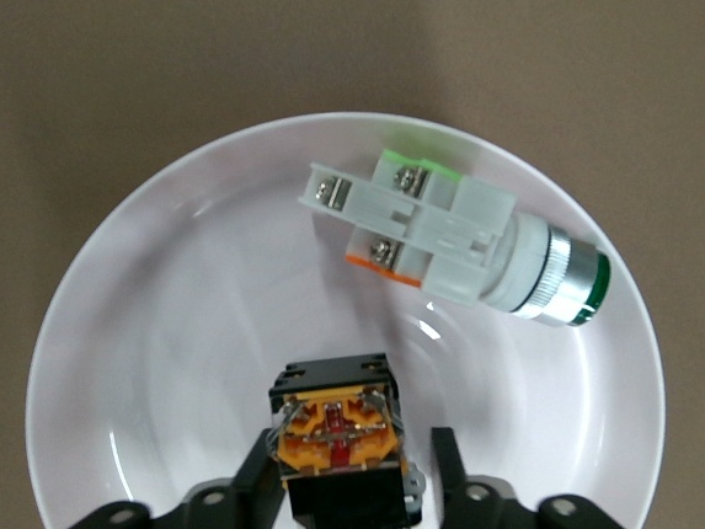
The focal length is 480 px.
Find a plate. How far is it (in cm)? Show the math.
Position in the image: (211, 282)
Edge pixels: (43, 325), (649, 322)
Span in the image = sqrt((649 - 43)^2 + (325 - 322)^2) = 606 px
Physical span ≈ 17.0 cm
Depth = focal length * physical span / span in the image = 480 * 17.0 / 606 = 13.5 cm
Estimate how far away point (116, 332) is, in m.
0.142
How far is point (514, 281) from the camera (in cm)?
12.1
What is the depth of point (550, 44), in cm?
14.5
